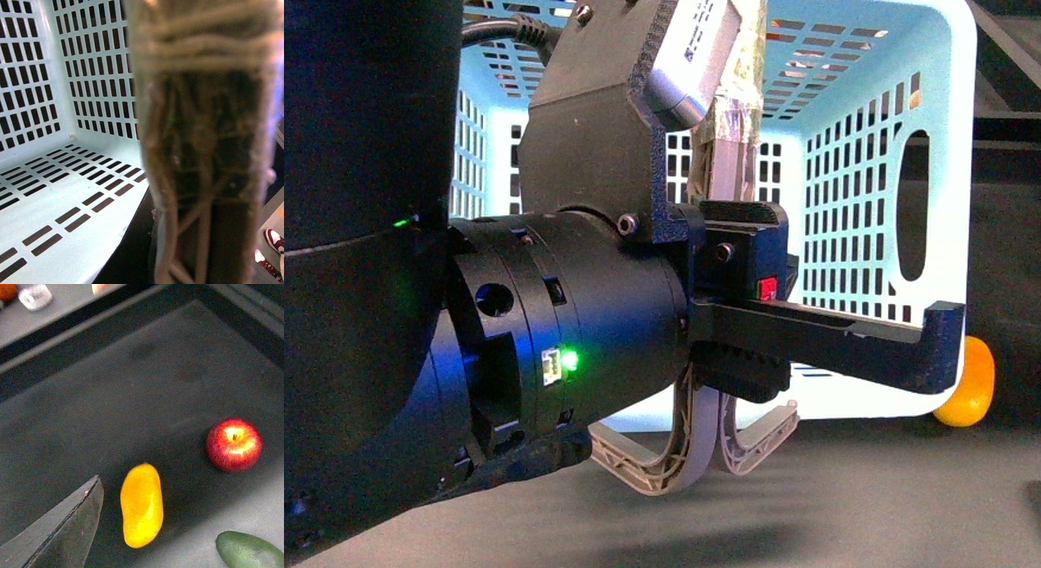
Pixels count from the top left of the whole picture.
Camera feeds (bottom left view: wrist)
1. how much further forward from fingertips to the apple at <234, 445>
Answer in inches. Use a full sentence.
In the pointing direction, the distance still to close between the jaws and the apple at <234, 445> is 7.8 inches.
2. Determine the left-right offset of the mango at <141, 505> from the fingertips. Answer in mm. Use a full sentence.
The side offset from the fingertips to the mango at <141, 505> works out to 55 millimetres to the left.
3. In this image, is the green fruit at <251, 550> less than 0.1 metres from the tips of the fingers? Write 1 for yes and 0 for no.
0
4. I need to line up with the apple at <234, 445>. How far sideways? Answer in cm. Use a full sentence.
Lining my fingers up with the apple at <234, 445> takes a sideways move of 7.6 centimetres to the right.
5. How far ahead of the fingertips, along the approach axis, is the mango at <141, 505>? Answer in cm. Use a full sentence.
Ignoring sideways offset, the mango at <141, 505> is ahead of the fingertips along the tool axis by 15.7 centimetres.
